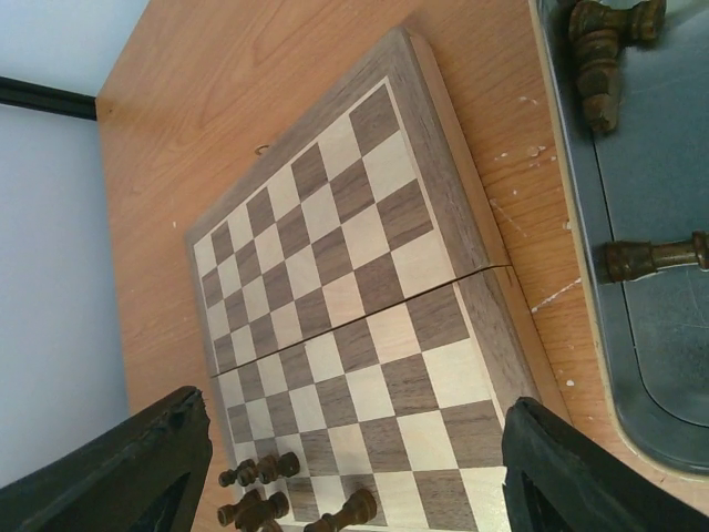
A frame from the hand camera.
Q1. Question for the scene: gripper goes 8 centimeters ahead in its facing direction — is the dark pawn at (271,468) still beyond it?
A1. yes

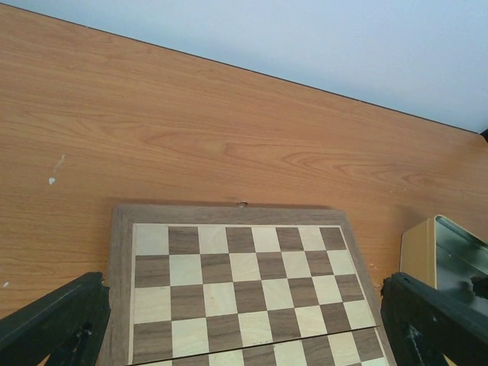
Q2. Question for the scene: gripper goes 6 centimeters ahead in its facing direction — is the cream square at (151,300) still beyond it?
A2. yes

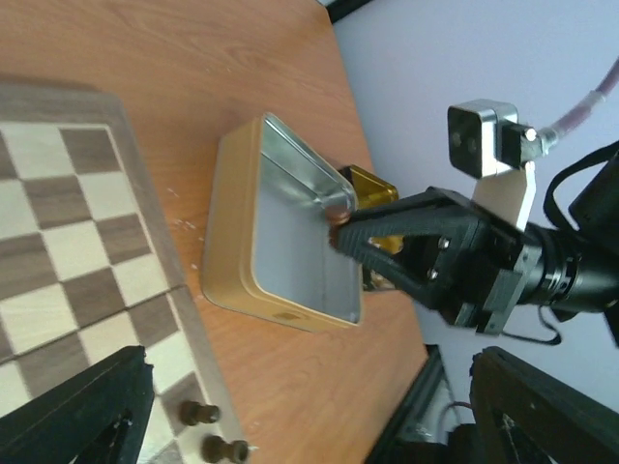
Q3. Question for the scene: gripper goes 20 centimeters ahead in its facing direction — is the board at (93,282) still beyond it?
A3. no

